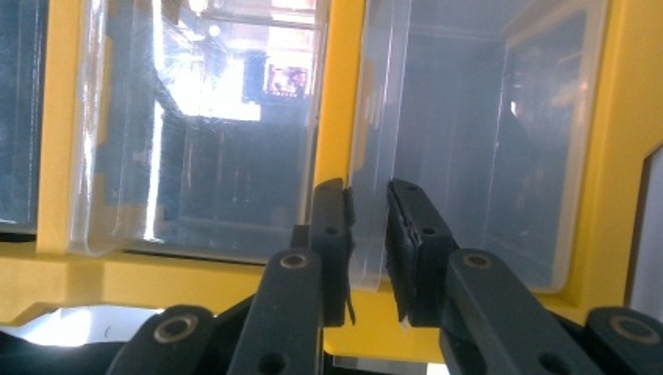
Input: distance from camera to pixel 105,25 in centimetres?
Output: Roughly 10.0 cm.
Input: From the camera, how far is pixel 555,153 in centimetres?
Output: Around 11.1 cm.
Input: how far pixel 105,25 from pixel 510,97
I need it in centimetres.
Output: approx 12.8 cm
Input: Need depth of pixel 419,146 from the camera. I need it in centimetres.
Output: Looks like 11.4 cm.
